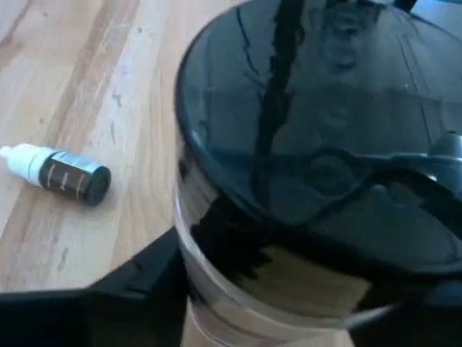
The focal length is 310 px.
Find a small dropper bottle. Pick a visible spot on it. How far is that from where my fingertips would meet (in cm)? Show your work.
Where the fingertips would meet: at (259, 231), depth ≈ 11.0 cm
Small dropper bottle: at (56, 170), depth ≈ 12.9 cm
Ahead = object depth - fingertip depth = 12.9 - 11.0 = 1.9 cm
Right of the fingertips ≈ -8.3 cm
Down from the fingertips ≈ -2.2 cm
Total distance = √(ahead² + right² + down²) = √(1.9² + (-8.3)² + (-2.2)²) = 8.8 cm
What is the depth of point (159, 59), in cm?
20.4
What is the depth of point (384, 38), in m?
0.079
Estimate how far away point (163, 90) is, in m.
0.189
